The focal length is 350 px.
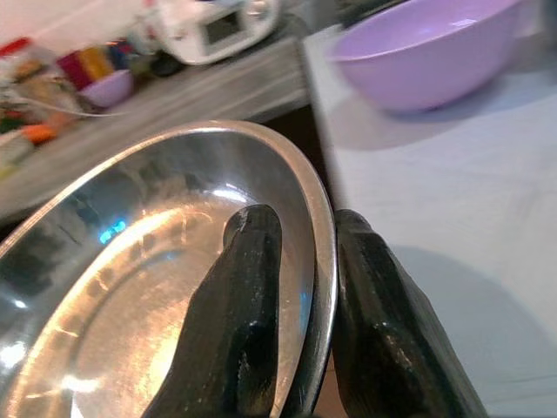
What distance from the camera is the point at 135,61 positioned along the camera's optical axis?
3.388 feet

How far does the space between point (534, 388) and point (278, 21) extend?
2.636ft

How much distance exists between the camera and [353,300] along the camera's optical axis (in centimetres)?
6.6

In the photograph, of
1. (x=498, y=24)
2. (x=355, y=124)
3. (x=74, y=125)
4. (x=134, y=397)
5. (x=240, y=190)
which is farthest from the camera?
(x=74, y=125)

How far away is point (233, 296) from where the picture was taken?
0.063 meters

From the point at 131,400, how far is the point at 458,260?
0.153 meters

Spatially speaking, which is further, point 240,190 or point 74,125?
point 74,125

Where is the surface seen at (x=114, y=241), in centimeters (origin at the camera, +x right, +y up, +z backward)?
(-8.7, -2.0, -18.8)

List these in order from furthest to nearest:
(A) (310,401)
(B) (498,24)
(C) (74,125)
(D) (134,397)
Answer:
(C) (74,125)
(B) (498,24)
(D) (134,397)
(A) (310,401)

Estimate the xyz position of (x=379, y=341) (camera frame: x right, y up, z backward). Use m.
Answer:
(0.017, -0.023, -0.060)

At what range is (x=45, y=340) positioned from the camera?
0.550ft

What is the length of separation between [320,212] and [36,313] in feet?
0.526

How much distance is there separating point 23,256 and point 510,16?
0.983 ft

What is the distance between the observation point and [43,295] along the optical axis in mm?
175

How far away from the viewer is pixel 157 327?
0.483ft

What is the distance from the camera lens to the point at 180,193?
0.595ft

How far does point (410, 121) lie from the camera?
0.294 metres

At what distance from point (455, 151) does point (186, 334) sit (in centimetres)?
23.0

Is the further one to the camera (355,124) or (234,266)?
(355,124)

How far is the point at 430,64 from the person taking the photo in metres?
0.227

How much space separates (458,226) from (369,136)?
138 millimetres

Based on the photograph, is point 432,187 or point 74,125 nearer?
point 432,187

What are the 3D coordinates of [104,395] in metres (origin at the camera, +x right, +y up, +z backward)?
(-0.068, -0.075, -0.138)
